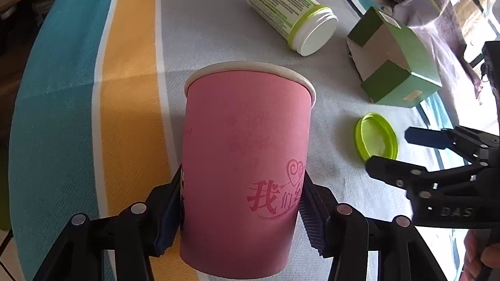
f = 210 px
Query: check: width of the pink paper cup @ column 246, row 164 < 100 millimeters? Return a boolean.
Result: True
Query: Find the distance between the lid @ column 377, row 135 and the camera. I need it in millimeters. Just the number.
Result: 178
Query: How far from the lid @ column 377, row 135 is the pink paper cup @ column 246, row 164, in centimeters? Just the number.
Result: 16.7
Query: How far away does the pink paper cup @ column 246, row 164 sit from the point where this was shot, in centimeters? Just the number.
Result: 7.6
